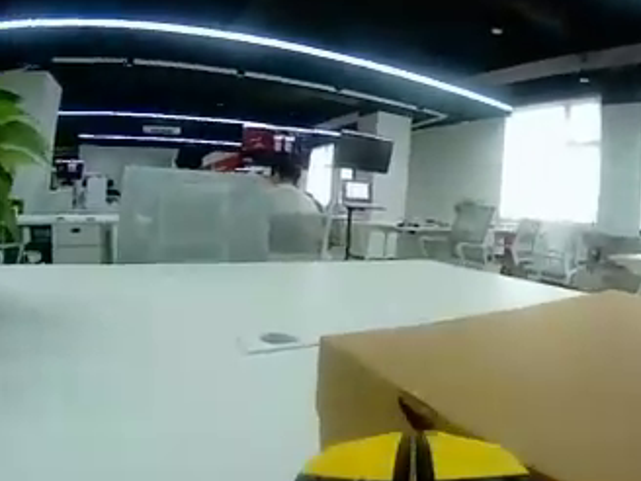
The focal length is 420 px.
distance between the closed brown cardboard shoe box at 561,390 and the white table at 83,425:
0.30 meters
lens-to-surface at 573,73 distance:
3.67 meters
camera-to-surface at 266,24 distance:
3.54 meters
farthest of the closed brown cardboard shoe box at 561,390 and the white table at 83,425:
the white table
distant one of the surface at 354,55, the surface at 77,85:
the surface at 77,85
the surface at 485,63 camera range:
4.11 meters
the surface at 350,176 camera distance:
4.01 meters
the surface at 137,102 depth estimate:
5.44 meters
